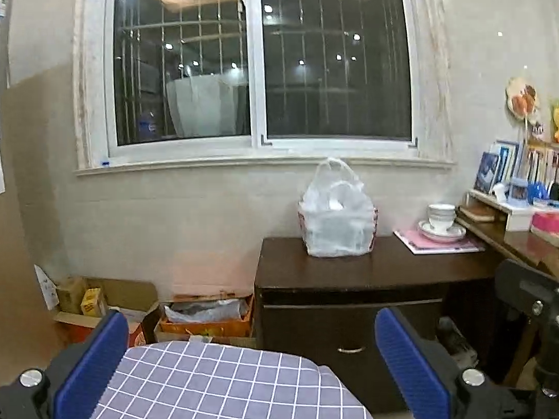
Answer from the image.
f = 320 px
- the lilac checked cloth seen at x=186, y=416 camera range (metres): 0.378
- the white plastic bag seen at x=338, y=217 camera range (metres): 0.987
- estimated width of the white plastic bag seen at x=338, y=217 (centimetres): 25.9
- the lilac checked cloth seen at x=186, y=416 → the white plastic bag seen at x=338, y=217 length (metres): 0.769
